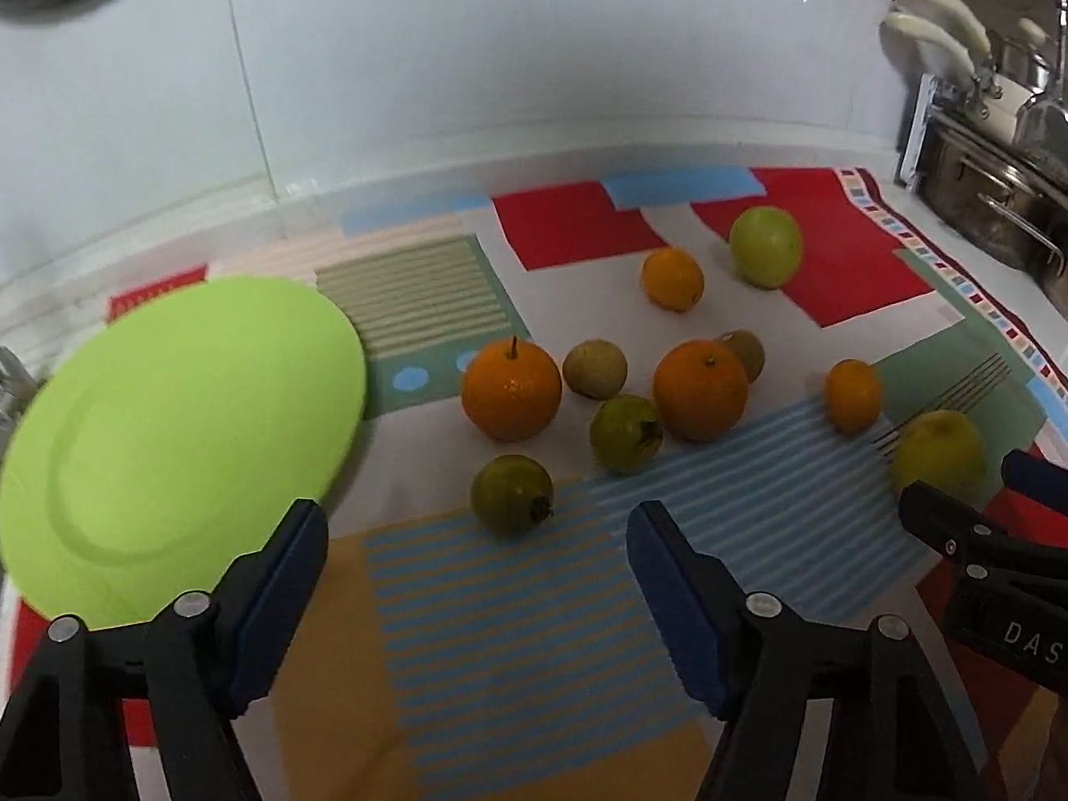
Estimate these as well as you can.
**Does `assert z(the small green fruit near (510, 495)) <= z(the green apple)` pass, with z the distance along the camera's optical axis?**
Yes.

**Of the green apple and the small green fruit near (510, 495), is the small green fruit near (510, 495) the one that isn't nearer the camera?**
No.

**After the green apple and the small green fruit near (510, 495) trade places, the green apple ends up on which side of where it started in the image, right or left?**
Left.

**Should someone behind the camera, looking the same way, grab the green apple with their right or left hand if they want to reach across their body?**
Left.

**Pushing it away from the image centre, which direction does the lime-green plate near (179, 443) go: left or right?**
Left.

